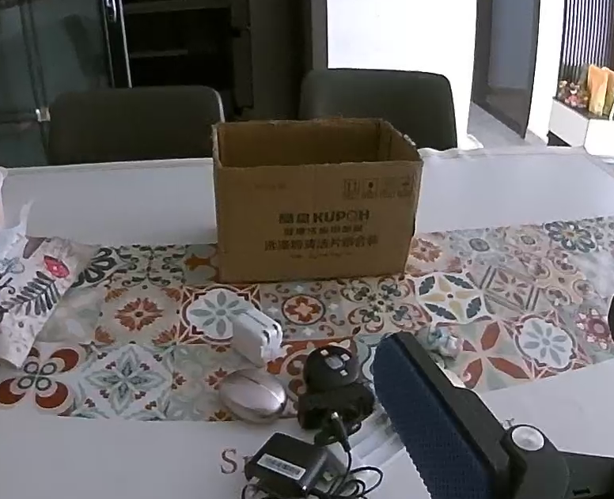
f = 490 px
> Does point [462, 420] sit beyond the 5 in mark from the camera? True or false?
false
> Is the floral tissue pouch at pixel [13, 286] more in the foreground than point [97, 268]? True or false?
true
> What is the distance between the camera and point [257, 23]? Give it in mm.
about 1745 mm
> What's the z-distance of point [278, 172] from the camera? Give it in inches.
about 20.1 in
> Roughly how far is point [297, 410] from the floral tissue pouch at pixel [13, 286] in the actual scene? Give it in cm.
about 32.3 cm
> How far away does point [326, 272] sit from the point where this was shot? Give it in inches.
about 23.6 in
